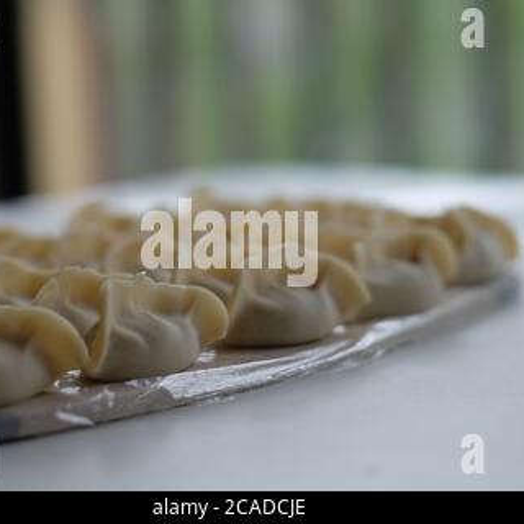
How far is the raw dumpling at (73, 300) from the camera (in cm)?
57.0
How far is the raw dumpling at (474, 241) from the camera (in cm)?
71.4
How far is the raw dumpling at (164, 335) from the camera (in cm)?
55.0
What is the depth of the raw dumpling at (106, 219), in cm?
77.8
